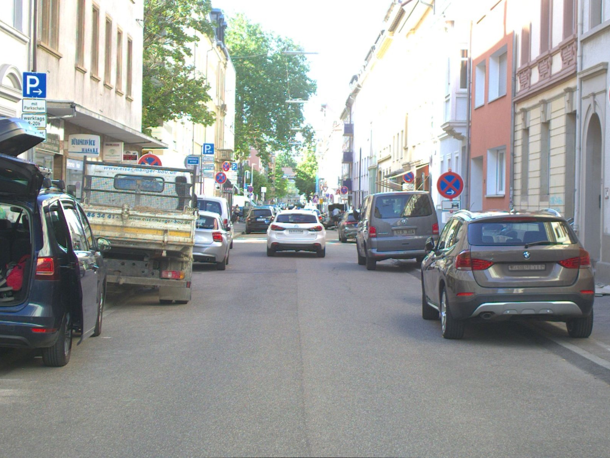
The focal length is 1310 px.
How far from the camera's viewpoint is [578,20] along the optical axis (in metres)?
28.4

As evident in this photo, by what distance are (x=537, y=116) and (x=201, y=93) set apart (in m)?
28.5

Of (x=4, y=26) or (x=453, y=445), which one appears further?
(x=4, y=26)

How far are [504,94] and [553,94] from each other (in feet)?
26.1

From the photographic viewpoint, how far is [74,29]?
33578 mm

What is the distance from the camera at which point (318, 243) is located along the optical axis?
39.5 m

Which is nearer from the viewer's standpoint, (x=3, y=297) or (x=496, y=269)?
(x=3, y=297)

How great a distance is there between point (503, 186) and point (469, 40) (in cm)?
656

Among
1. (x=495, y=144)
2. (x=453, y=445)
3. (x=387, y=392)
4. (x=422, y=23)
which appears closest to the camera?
(x=453, y=445)

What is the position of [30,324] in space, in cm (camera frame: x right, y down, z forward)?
(-246, 85, 1172)

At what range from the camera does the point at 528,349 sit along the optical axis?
15.1 meters

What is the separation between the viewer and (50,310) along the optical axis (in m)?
11.8

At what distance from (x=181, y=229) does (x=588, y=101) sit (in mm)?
11434

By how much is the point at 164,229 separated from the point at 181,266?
1.39 m

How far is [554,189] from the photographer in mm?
31214

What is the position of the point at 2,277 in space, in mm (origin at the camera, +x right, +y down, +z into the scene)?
(-2860, 455, 12352)

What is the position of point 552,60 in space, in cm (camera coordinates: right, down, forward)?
(589, -397, 3111)

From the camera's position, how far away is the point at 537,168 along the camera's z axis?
3385 centimetres

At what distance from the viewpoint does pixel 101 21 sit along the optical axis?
37583 millimetres

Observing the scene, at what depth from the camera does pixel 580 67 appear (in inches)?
1099

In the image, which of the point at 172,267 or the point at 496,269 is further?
the point at 172,267

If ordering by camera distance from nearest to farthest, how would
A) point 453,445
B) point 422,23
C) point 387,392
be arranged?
1. point 453,445
2. point 387,392
3. point 422,23

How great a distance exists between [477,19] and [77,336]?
32.4 m
